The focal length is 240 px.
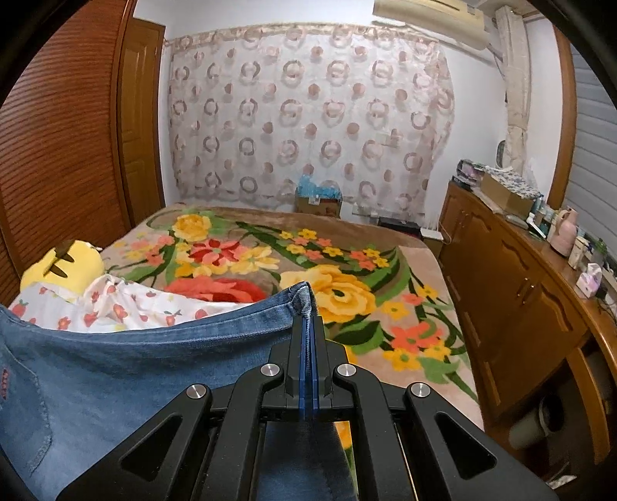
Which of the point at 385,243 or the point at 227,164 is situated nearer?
the point at 385,243

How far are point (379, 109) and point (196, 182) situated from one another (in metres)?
1.52

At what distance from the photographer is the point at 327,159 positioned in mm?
1593

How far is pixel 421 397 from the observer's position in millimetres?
67

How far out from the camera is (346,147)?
5.013ft

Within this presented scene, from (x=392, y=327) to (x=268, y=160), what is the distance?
1460 mm

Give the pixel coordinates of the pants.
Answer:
(135, 370)

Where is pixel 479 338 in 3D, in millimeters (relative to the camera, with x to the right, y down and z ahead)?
(940, 387, 1024)

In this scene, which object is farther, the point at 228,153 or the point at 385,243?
the point at 228,153

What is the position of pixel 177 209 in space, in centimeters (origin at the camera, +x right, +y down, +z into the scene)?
(-69.0, -30.7, 117.2)

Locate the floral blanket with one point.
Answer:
(309, 262)

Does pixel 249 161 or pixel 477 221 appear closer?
pixel 477 221

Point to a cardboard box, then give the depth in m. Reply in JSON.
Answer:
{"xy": [318, 200], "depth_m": 1.549}

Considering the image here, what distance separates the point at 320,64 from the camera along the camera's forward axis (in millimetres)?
1203

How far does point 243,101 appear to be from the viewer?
1.40m

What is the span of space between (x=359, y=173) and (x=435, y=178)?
0.59m

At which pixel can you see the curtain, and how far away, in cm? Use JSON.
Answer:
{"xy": [309, 115], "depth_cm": 143.4}

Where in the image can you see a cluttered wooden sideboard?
(540,293)

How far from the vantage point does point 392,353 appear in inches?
22.71

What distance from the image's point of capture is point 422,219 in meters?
1.70

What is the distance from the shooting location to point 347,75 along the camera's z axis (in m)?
1.23
